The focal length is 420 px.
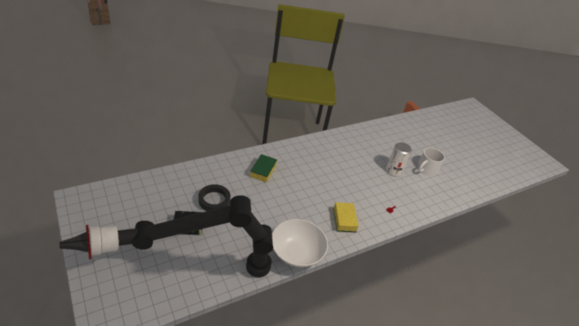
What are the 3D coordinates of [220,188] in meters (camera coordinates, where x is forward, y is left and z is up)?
(1.427, 0.232, -0.086)

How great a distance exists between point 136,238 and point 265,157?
0.574 m

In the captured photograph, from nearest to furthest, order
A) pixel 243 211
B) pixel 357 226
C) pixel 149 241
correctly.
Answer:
pixel 243 211 < pixel 149 241 < pixel 357 226

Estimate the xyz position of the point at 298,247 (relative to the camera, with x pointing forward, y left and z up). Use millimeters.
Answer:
(1316, -29, -262)

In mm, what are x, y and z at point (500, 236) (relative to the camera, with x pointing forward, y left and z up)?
(2594, -1293, -449)

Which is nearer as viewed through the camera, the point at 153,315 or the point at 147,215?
the point at 153,315

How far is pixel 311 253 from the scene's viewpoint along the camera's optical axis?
130.2 centimetres

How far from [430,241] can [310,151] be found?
121.1 centimetres

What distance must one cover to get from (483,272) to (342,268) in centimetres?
81.1

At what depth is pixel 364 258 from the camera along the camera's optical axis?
233.1cm

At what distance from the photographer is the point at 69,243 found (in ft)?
3.570

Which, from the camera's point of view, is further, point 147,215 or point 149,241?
point 147,215

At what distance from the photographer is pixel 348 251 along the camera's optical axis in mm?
1334

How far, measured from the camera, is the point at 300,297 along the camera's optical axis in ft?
6.897

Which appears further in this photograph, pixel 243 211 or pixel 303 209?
pixel 303 209

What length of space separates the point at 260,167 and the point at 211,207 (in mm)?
250

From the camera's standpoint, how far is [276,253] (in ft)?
4.025

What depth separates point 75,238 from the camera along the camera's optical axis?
3.620ft

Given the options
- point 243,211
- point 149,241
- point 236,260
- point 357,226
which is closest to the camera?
point 243,211

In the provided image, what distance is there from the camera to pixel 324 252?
4.132 ft

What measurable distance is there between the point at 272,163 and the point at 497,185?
2.954 feet

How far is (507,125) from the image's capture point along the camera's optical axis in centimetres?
201.6

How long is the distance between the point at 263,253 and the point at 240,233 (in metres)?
0.198
